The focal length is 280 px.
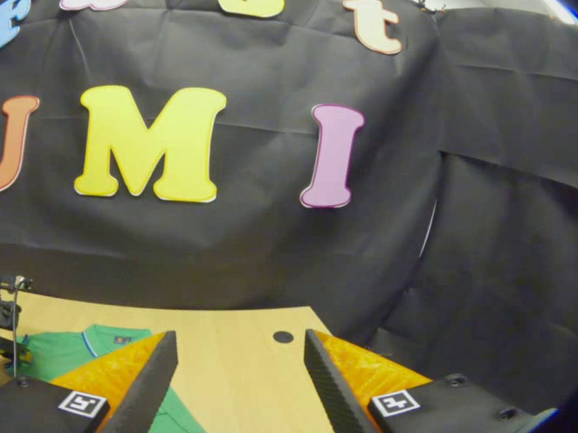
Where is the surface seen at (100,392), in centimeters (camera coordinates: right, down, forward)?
(-6.3, 7.1, 6.4)

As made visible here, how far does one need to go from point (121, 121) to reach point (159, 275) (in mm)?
429

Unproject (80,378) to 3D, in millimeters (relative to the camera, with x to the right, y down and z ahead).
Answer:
(-76, 71, 69)

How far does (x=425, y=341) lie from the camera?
0.815m

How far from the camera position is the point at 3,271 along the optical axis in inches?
18.18

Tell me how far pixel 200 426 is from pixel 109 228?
0.515 meters

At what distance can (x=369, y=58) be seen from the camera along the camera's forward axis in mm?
702

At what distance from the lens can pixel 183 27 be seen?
54.0 cm

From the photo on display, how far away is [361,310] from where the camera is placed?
2.869ft

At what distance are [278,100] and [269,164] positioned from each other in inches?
7.38

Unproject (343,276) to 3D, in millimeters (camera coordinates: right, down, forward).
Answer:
(165, 194, 807)

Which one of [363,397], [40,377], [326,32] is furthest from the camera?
[326,32]

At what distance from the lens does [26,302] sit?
47.3 centimetres

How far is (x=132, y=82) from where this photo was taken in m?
0.520

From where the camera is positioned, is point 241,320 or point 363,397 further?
point 241,320

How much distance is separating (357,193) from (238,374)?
1.887 ft

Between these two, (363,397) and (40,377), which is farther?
(40,377)

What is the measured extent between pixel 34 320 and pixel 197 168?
0.595 m

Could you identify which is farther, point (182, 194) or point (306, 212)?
point (306, 212)

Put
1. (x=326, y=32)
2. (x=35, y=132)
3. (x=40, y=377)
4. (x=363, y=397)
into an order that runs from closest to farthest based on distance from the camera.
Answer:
(x=363, y=397) < (x=40, y=377) < (x=35, y=132) < (x=326, y=32)

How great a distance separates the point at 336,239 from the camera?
763 millimetres

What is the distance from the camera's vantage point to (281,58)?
63.6cm

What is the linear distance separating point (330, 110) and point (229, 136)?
0.259 meters
